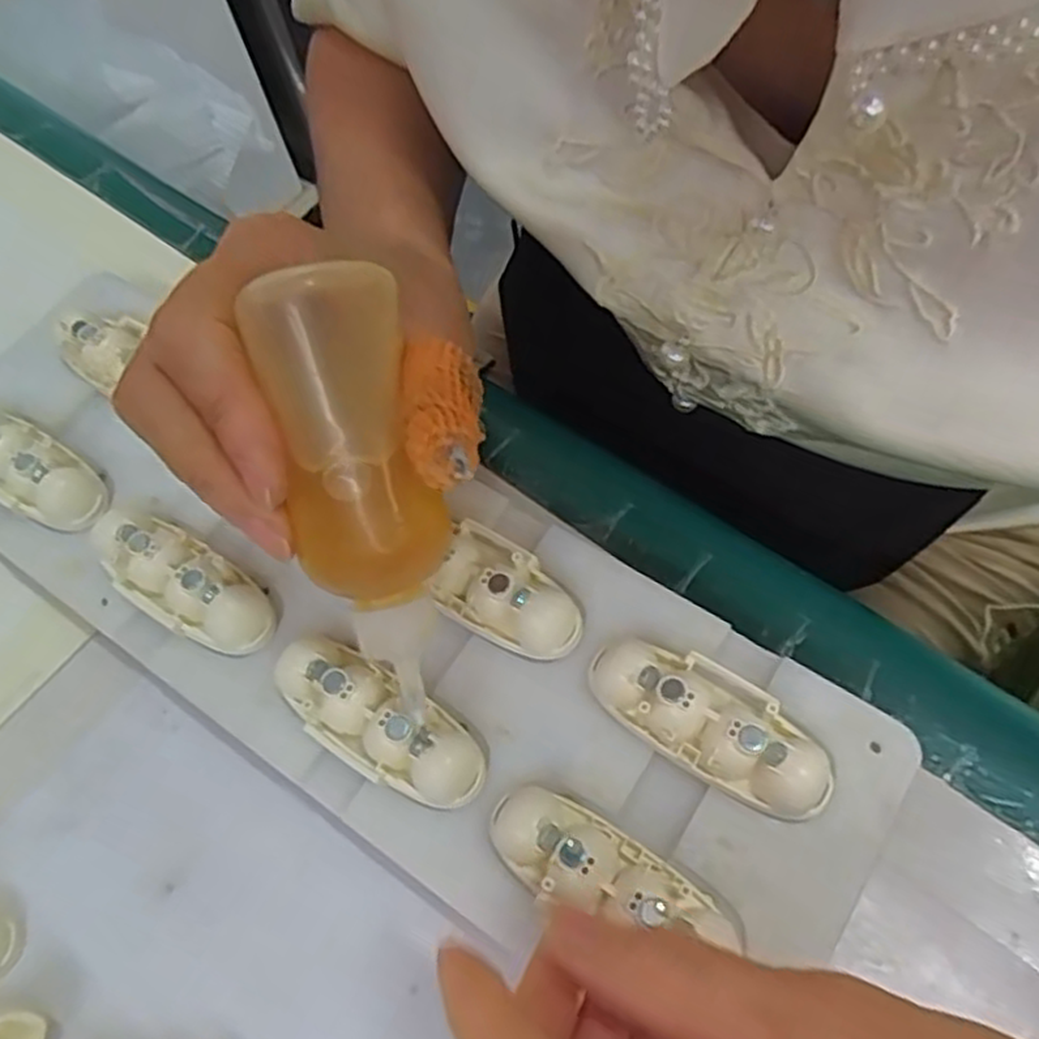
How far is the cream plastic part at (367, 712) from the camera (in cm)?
21.5
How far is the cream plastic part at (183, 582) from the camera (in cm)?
24.2
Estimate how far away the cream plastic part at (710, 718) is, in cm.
21.1
